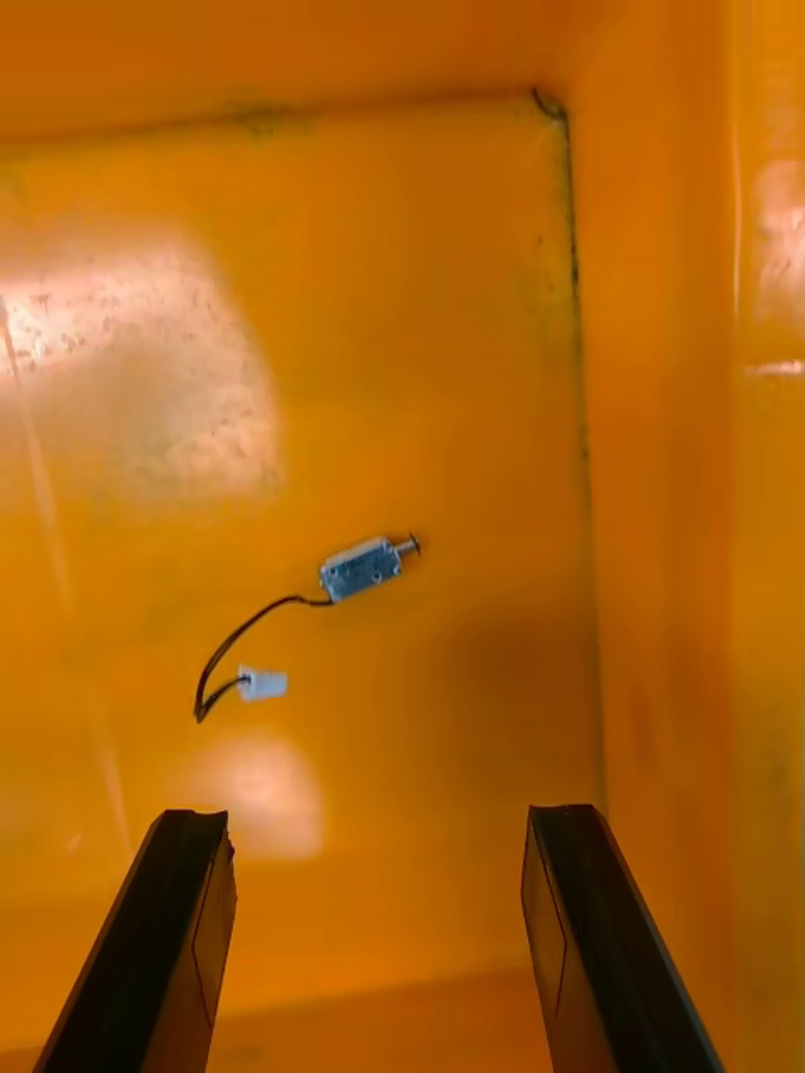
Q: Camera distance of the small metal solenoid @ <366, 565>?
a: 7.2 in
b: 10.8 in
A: a
